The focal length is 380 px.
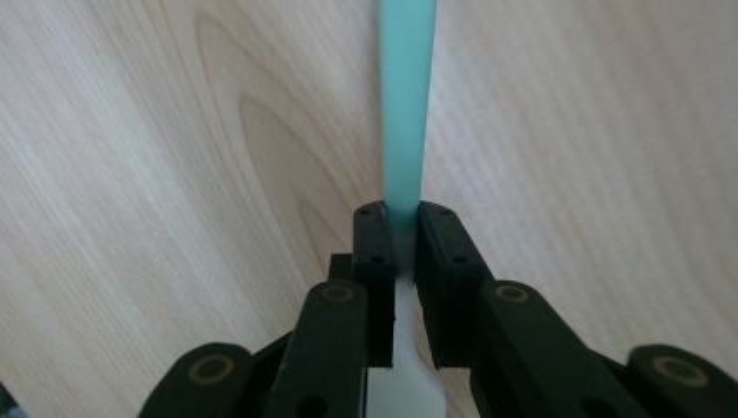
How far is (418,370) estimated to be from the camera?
0.121 metres

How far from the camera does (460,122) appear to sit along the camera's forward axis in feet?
0.397

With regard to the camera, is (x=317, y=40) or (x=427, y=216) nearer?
(x=427, y=216)

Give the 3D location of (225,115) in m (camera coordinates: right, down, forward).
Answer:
(-0.045, -0.030, 0.121)

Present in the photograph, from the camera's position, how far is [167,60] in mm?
118

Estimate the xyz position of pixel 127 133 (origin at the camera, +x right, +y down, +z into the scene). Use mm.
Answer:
(-77, -25, 121)

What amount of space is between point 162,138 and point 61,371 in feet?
0.307

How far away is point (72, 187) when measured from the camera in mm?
124

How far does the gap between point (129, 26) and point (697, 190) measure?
190 millimetres

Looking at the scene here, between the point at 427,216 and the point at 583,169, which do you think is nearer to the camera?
the point at 427,216

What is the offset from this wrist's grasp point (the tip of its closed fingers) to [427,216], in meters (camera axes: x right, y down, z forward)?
(0.006, -0.007, -0.017)

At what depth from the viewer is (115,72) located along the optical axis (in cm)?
11.8

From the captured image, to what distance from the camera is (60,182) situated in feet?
0.407

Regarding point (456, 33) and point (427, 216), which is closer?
point (427, 216)

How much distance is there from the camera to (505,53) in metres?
0.117

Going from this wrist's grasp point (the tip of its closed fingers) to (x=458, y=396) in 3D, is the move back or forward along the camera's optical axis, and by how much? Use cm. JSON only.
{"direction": "forward", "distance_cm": 1.9}

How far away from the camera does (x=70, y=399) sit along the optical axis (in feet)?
0.449

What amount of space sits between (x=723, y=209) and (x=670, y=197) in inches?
0.71

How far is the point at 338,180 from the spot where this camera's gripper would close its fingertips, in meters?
0.028

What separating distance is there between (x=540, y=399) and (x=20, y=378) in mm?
175

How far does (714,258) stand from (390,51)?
0.134m

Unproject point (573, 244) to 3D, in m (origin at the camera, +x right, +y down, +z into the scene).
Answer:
(0.070, 0.012, 0.128)

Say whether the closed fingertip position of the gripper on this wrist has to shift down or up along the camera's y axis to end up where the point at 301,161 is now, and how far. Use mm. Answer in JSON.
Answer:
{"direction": "up", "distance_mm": 24}

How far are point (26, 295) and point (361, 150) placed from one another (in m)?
0.126

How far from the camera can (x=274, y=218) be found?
0.414 feet
